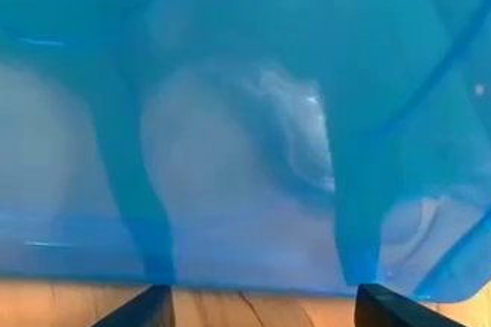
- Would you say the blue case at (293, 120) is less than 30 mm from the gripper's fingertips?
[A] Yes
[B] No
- B
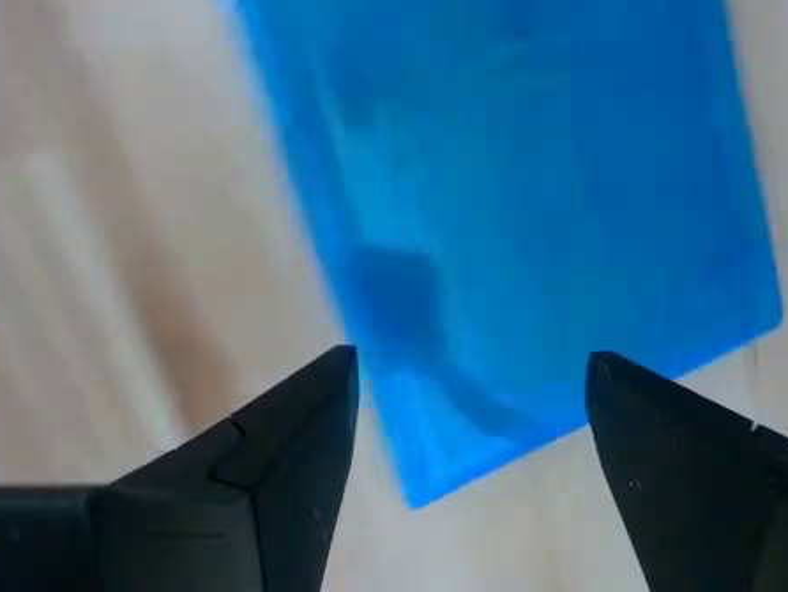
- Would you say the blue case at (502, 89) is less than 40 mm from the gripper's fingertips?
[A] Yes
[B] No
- B
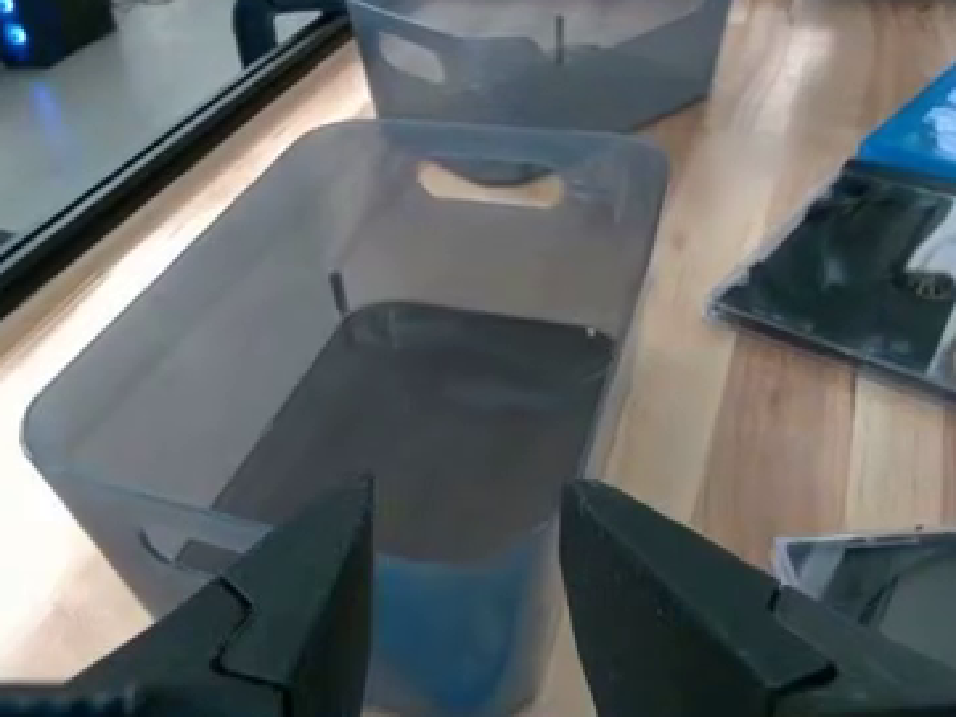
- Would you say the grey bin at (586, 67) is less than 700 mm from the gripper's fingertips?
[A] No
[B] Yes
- B
